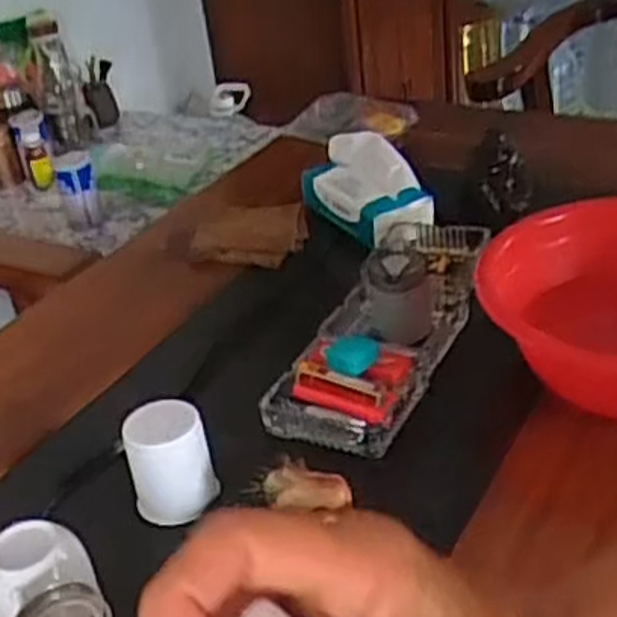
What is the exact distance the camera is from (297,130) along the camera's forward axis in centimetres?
139.3

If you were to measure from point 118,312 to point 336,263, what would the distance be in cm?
25.4

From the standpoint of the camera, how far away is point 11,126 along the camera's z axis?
1.754 metres

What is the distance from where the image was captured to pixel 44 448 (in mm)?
835

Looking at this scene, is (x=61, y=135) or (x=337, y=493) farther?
(x=61, y=135)

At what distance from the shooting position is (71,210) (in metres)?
1.656

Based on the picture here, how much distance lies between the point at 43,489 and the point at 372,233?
0.475 m

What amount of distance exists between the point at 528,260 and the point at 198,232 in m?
0.430

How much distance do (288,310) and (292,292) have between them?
27mm

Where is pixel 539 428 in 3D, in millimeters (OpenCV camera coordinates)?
(189, 99, 750)

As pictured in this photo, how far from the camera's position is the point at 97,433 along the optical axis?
2.815 ft

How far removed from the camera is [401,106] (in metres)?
1.399

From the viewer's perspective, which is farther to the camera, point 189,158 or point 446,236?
point 189,158

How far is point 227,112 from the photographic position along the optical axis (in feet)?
7.174

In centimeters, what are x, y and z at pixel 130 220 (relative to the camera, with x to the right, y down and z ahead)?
(-30.6, -15.2, 160.7)

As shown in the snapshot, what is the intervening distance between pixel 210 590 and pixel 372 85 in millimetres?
2449

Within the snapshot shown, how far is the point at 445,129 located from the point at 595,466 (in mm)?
732

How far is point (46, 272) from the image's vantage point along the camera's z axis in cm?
133.7

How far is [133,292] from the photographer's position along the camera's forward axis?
102.6cm

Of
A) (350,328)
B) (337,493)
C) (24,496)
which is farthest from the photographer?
(350,328)

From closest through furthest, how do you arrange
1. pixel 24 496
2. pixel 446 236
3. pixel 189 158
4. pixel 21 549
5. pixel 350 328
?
pixel 21 549 < pixel 24 496 < pixel 350 328 < pixel 446 236 < pixel 189 158

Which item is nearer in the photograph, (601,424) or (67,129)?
(601,424)

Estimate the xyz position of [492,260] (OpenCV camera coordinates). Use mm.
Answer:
(171, -44, 854)
